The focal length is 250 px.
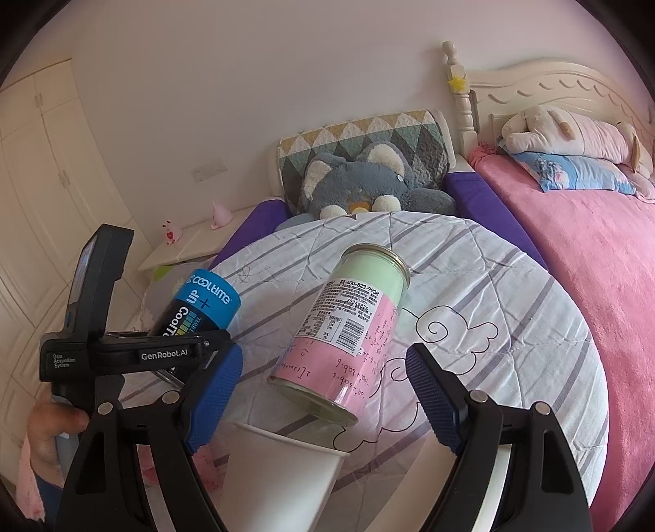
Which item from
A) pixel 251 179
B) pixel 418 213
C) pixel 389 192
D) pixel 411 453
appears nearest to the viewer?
pixel 411 453

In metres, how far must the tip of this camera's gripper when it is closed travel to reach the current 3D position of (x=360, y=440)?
0.082

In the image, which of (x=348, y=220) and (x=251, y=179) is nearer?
(x=348, y=220)

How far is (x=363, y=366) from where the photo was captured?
0.146 m

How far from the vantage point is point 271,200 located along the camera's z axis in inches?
39.37

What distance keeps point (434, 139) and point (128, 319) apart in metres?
2.146

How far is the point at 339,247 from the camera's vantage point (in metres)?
0.331

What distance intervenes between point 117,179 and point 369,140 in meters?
1.819

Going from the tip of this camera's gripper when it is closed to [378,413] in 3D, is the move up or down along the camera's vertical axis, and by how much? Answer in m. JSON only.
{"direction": "down", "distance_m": 0.059}

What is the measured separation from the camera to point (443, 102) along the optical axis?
768 millimetres

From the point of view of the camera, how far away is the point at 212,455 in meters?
0.161

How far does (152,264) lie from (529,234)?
5.683 feet

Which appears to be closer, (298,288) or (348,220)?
(298,288)

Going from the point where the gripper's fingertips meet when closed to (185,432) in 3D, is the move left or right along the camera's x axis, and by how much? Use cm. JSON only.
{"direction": "left", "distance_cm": 4.3}

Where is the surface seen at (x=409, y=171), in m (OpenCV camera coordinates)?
(0.299, -0.374, 0.774)

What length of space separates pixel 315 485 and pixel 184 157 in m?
1.554

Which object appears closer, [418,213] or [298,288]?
[298,288]

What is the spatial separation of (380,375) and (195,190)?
1.507m

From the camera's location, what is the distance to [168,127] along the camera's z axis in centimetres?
104.1

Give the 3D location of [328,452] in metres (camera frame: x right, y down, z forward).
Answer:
(0.003, 0.087, 0.107)

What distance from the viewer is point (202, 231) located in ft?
4.372

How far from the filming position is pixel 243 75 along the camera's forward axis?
83.2 cm

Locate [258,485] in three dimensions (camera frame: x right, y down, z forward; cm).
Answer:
(-3.3, 10.6, 9.5)

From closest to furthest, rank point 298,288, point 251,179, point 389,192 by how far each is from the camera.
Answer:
point 298,288 → point 389,192 → point 251,179

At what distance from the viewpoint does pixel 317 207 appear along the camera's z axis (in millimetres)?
856

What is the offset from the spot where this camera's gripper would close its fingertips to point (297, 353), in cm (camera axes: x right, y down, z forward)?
(-1.7, 0.8, 2.0)

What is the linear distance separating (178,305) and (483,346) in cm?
26.6
